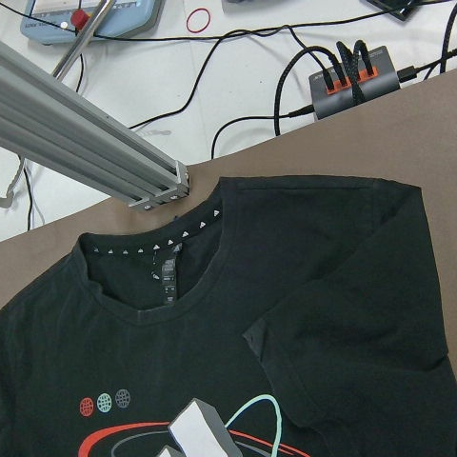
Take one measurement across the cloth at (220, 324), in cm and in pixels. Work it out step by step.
Actual size ~ 21.7 cm
Edges: (220, 180), (220, 416)
Size in pixels = 416 - 180 = 236 px
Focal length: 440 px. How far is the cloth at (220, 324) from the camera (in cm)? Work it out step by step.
Distance from the camera = focal length * actual size / size in pixels = 440 * 21.7 / 236 = 40.5 cm
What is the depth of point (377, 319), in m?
0.344
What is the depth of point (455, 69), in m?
0.376
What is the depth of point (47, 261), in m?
0.521
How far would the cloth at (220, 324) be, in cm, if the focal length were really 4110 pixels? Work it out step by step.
Distance from the camera = focal length * actual size / size in pixels = 4110 * 21.7 / 236 = 377.9 cm
